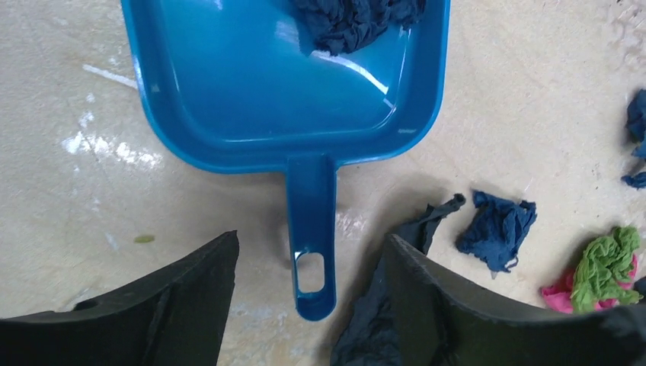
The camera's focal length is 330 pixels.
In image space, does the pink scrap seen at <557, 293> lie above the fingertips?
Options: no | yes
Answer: no
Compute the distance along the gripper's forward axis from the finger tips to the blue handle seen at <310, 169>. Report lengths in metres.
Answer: 0.010 metres
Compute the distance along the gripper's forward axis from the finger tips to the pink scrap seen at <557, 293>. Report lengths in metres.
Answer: 0.012 metres
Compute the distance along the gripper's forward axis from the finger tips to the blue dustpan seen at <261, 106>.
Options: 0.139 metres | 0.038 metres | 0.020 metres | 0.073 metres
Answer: 0.038 metres
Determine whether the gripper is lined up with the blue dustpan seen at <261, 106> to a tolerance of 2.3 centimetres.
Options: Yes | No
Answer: No
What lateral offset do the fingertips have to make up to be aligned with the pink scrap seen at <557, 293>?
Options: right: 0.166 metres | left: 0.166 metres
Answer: right: 0.166 metres
